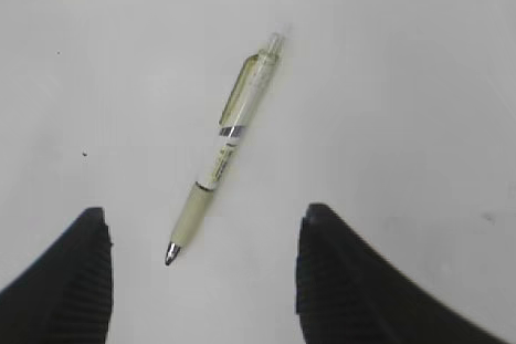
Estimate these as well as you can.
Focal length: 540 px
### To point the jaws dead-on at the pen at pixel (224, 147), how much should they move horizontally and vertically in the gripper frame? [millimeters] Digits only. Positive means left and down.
(-16, 70)

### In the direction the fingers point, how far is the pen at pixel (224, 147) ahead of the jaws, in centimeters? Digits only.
16.1

